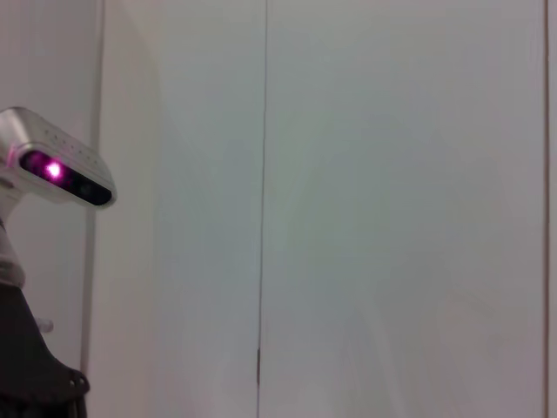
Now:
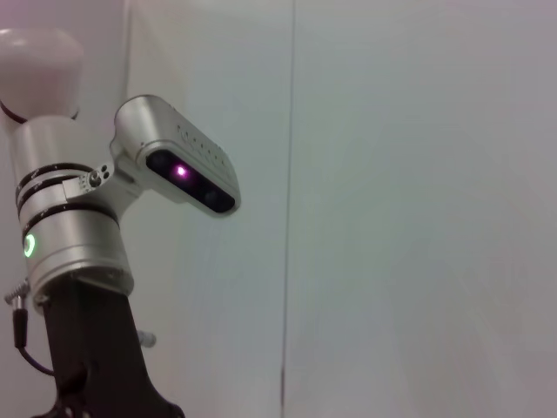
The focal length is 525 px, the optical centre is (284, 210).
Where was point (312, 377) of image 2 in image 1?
[291, 360]
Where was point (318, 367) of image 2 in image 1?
[296, 351]
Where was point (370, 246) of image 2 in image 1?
[346, 229]
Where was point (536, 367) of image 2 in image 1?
[509, 349]
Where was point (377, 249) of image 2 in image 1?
[352, 232]
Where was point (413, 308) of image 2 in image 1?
[389, 291]
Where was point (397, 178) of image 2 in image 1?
[371, 160]
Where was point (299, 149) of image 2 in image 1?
[274, 130]
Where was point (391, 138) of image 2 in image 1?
[365, 119]
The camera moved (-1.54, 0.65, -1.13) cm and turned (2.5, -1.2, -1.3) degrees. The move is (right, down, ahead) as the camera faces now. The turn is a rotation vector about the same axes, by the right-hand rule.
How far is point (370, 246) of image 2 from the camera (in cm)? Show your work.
Match in image 1: (346, 229)
Lens distortion: small
Corrected for the turn = (346, 229) rotated by (-2.5, 1.2, 1.3) degrees = (357, 254)
Parallax in x = 357 − 370 = -13 px
Pixels from centre = 357 − 284 = 73 px
Depth = (focal length × move right − pixels from centre × move ahead) / parallax = (525 × (-1.54) − 73 × (-1.13)) / (-13) = (-808.5 − (-82.49)) / (-13) = -726.01 / (-13) = 55.8 cm
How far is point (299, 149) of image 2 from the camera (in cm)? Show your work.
Match in image 1: (274, 130)
Lens distortion: small
Corrected for the turn = (274, 130) rotated by (-2.5, 1.2, 1.3) degrees = (287, 153)
Parallax in x = 287 − 299 = -12 px
Pixels from centre = 287 − 284 = 3 px
Depth = (focal length × move right − pixels from centre × move ahead) / parallax = (525 × (-1.54) − 3 × (-1.13)) / (-12) = (-808.5 − (-3.39)) / (-12) = -805.11 / (-12) = 67.1 cm
